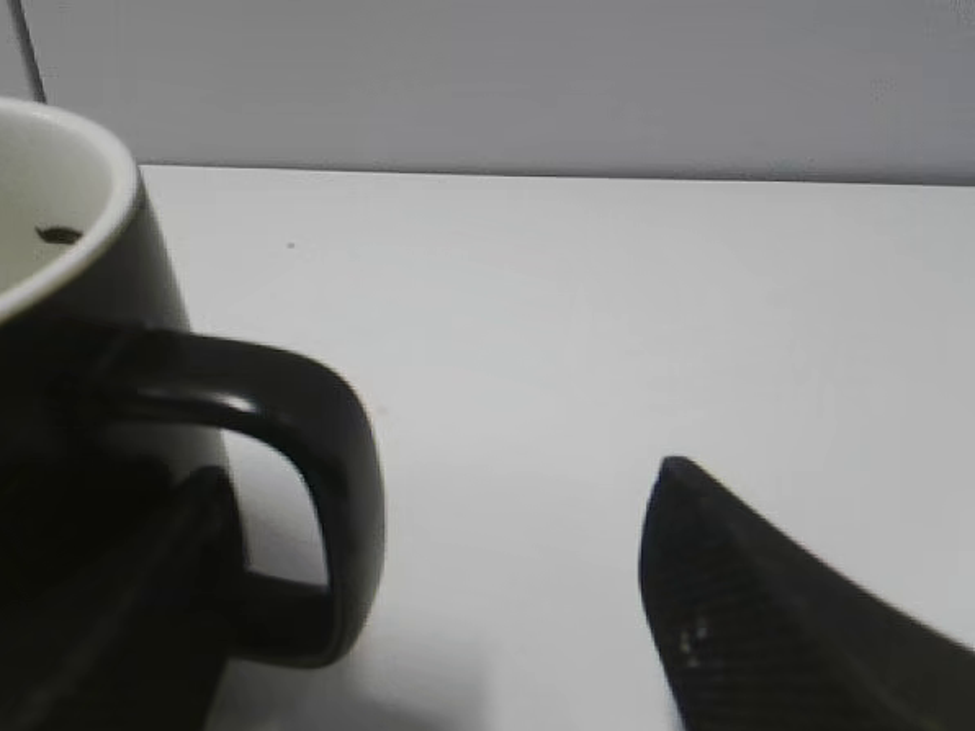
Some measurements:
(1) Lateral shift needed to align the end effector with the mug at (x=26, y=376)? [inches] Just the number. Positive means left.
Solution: 2
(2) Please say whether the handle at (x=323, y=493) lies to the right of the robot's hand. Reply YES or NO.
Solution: NO
